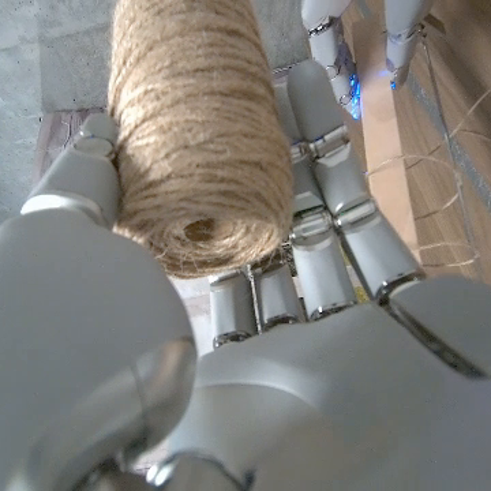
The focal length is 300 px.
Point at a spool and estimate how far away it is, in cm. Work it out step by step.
Location: (197, 137)
Edges: (117, 142), (282, 130)
Size in pixels = sqrt((282 - 117)**2 + (142 - 130)**2) = 165 px
True size ~ 5.0 cm
Distance = focal length * true size / size in pixels = 300 * 5.0 / 165 = 9.1 cm
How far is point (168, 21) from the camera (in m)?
0.091
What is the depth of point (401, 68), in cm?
29.7
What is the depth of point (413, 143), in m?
0.486
